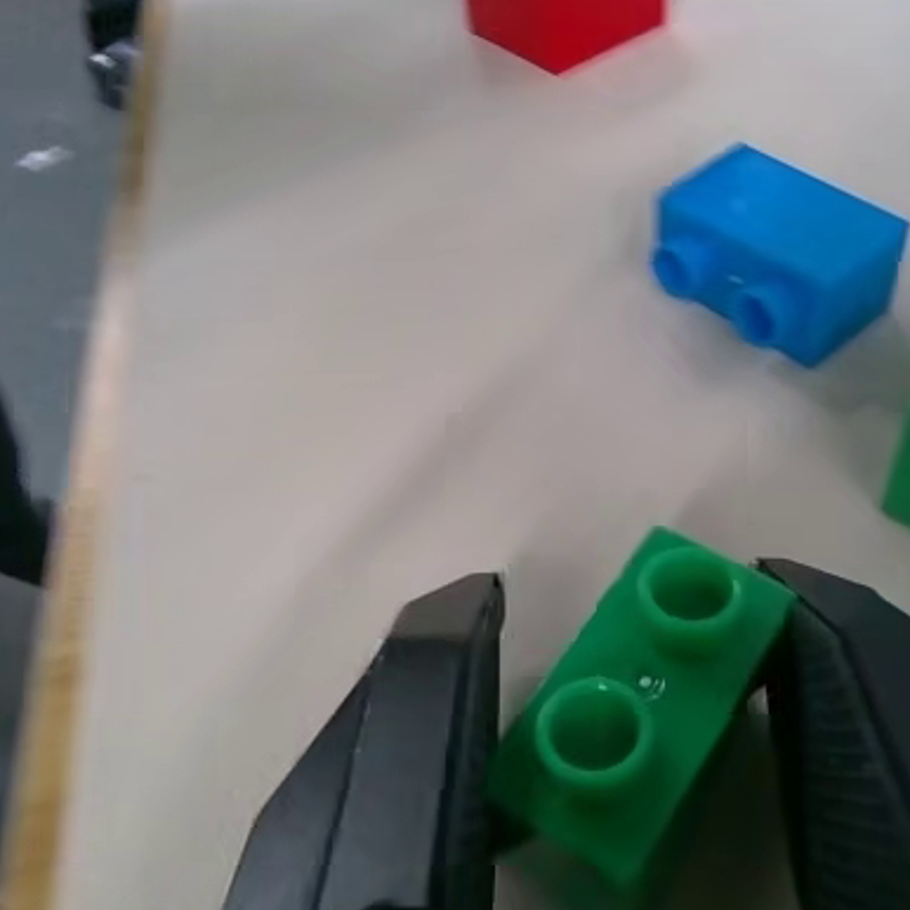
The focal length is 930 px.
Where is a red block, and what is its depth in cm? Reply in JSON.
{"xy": [557, 12], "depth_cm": 18.9}
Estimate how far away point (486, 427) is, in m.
0.136
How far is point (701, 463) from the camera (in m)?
0.129
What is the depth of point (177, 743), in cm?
10.7
